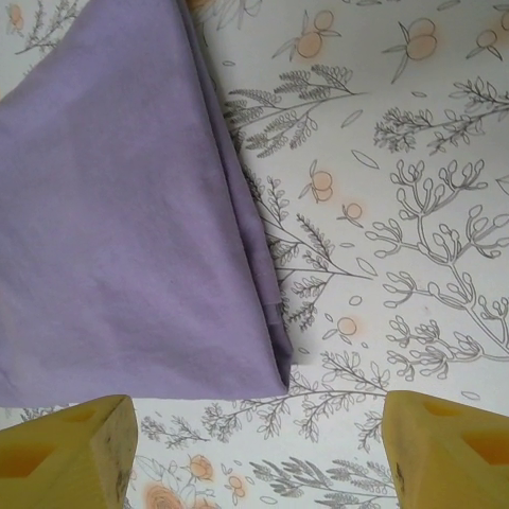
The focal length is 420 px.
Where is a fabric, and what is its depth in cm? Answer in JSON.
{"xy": [97, 196], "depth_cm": 23.6}
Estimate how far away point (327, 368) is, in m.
0.206
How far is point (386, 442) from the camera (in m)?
0.093
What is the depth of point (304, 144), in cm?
19.1
